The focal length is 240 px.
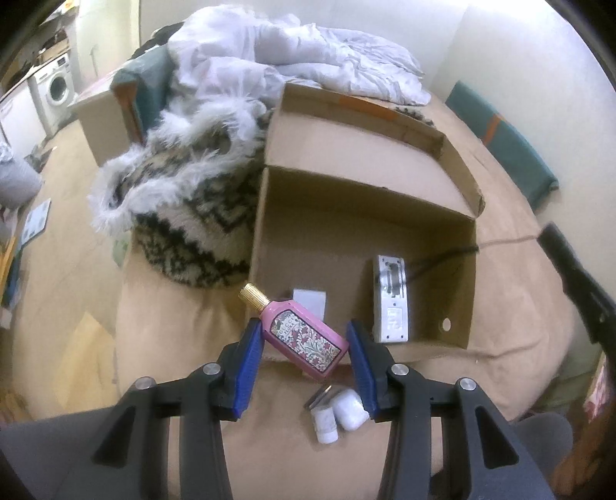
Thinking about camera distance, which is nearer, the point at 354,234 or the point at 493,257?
the point at 354,234

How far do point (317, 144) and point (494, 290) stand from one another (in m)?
0.472

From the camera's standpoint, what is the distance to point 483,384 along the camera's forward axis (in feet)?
0.963

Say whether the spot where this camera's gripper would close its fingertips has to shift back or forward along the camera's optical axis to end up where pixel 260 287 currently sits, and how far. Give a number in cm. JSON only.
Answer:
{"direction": "forward", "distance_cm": 16.5}

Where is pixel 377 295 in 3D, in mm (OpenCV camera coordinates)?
(94, 45, 298)

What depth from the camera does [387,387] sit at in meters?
0.070

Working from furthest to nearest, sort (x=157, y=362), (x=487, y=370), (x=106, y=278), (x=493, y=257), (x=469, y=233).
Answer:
1. (x=106, y=278)
2. (x=493, y=257)
3. (x=487, y=370)
4. (x=469, y=233)
5. (x=157, y=362)

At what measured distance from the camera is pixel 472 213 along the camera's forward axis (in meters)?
0.259

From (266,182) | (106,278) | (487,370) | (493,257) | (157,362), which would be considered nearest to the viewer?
(266,182)

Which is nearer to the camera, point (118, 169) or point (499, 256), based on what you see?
point (118, 169)

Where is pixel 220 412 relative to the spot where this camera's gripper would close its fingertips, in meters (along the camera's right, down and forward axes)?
(-0.028, 0.015, -0.067)

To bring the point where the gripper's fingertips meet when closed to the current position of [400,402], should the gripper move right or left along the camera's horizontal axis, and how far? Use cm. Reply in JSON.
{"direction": "right", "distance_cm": 3.1}

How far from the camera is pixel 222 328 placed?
27.4 cm

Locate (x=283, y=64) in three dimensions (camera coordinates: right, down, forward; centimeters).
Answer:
(-7.7, -69.0, 61.5)

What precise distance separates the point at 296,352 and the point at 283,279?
201mm

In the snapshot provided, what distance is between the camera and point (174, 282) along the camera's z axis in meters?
0.288

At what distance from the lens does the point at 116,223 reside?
0.817 feet

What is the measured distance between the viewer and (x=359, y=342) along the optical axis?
9.7cm

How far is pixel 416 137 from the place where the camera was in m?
0.331

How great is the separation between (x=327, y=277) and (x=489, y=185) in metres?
0.762

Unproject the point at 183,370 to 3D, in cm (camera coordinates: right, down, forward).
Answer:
(-14.8, 13.4, 24.0)

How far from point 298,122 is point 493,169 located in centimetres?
95.9

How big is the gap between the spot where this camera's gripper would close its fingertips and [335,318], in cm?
18.7

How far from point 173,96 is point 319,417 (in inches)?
24.24

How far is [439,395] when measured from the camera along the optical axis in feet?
0.209

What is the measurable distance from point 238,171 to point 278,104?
3.90 inches

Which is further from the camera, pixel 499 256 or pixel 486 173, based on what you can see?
pixel 486 173
